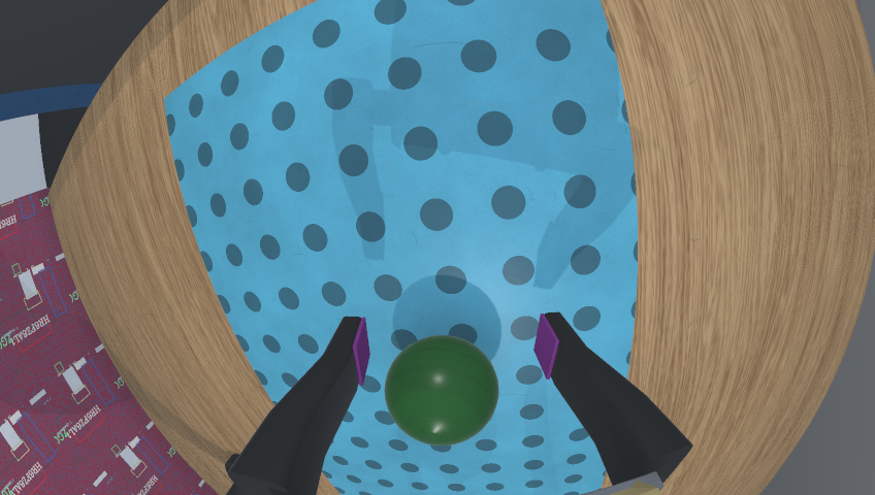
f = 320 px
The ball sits 124 millimetres from the camera.
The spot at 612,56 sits 111 millimetres from the camera.
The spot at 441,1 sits 115 millimetres from the camera.
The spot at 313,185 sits 154 millimetres from the camera.
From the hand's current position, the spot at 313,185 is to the left.
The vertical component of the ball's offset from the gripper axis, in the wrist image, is 19 millimetres down.
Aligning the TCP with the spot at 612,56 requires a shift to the right.
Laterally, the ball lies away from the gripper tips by 5 millimetres to the left.
